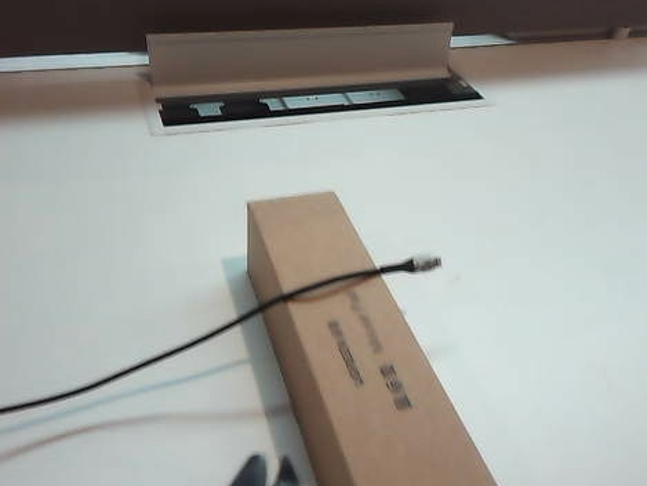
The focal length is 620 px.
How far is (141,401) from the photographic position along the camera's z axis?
15.21 inches

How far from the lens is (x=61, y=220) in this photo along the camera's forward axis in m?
0.506

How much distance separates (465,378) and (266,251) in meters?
0.158

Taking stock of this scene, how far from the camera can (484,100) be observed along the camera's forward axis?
742 millimetres

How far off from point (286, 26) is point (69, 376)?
1.615ft

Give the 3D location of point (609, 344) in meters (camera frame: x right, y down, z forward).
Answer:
(0.208, 0.074, 0.458)

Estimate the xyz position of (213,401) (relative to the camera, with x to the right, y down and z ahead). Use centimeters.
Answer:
(-6.8, 9.7, 39.1)

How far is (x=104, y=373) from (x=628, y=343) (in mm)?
367

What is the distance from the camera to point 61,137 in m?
0.597

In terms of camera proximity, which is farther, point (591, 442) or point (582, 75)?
point (582, 75)

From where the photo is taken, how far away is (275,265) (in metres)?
0.390

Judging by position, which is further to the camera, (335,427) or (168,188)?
(168,188)

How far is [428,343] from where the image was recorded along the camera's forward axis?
1.450ft

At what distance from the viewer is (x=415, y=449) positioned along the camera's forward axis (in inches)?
11.95

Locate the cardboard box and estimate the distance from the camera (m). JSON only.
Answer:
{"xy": [370, 377], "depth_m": 0.333}

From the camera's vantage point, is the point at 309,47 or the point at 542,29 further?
the point at 542,29

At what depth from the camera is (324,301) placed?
0.371m

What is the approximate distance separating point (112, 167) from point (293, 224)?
0.229 meters
